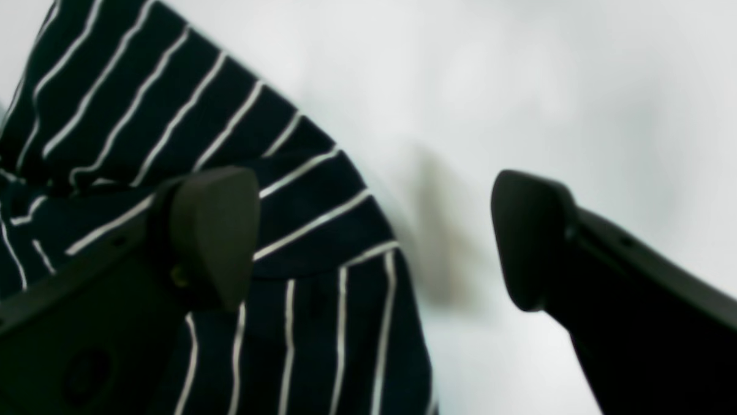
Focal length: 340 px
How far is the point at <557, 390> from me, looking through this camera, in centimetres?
14.5 cm.
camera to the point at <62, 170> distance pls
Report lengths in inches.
Roughly 8.1 in.
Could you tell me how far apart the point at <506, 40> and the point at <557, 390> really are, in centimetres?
That's roughly 15.9 cm.
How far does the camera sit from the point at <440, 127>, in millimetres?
Looks like 158 mm.
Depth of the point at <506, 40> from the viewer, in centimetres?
15.5 cm or so.
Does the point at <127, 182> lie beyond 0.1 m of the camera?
Yes
